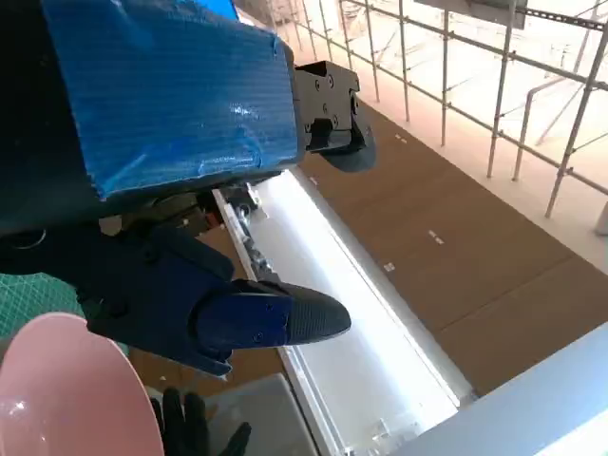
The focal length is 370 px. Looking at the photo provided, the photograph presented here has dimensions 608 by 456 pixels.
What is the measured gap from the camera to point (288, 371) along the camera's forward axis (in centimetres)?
189.5

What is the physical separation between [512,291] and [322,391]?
1.13m

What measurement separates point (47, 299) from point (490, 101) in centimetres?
323.6

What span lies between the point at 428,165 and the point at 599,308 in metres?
1.39

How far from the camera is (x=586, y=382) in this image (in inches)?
41.73

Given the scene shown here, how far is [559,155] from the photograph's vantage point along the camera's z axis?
263.3cm

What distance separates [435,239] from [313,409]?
48.28 inches

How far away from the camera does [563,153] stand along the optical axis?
2.60 meters

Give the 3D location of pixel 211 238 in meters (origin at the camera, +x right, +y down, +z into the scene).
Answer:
(-0.670, 0.063, 2.734)

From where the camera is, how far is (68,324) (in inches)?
12.51

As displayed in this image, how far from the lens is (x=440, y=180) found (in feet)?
8.62

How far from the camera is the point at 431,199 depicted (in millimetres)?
2524

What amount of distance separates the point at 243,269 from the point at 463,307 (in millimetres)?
1340

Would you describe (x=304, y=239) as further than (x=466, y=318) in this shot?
Yes

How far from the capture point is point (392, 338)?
2046mm

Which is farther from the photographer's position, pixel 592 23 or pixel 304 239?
pixel 304 239

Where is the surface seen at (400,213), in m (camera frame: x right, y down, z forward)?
(0.660, -0.115, 2.522)

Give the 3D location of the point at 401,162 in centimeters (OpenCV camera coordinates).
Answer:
(75.7, -51.8, 286.0)

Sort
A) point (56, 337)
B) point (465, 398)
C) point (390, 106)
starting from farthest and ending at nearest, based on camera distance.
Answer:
1. point (390, 106)
2. point (465, 398)
3. point (56, 337)

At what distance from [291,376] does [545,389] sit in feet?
3.76

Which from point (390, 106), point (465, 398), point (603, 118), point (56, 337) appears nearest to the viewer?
point (56, 337)

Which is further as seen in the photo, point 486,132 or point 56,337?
point 486,132

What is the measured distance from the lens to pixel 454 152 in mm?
3138
